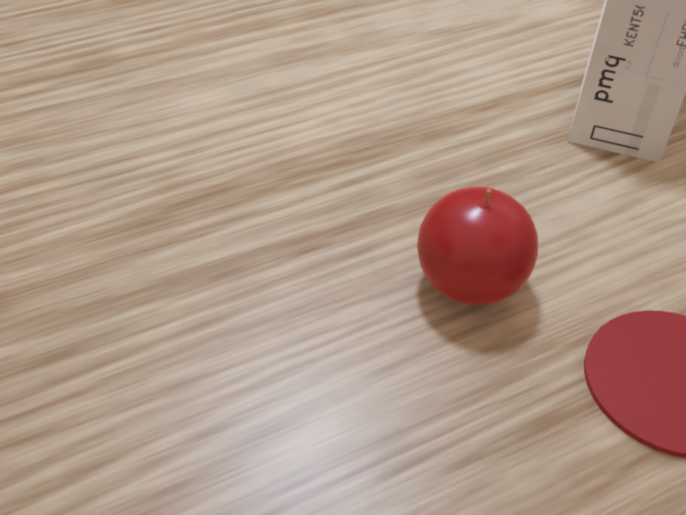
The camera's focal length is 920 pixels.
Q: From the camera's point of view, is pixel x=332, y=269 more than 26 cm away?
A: Yes.
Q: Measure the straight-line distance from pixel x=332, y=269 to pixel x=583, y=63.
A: 32.3 cm.
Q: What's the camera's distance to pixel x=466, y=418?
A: 49.9 cm.
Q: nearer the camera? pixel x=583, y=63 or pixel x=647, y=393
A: Pixel x=647, y=393.
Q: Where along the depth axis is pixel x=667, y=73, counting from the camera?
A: 62.0 cm.
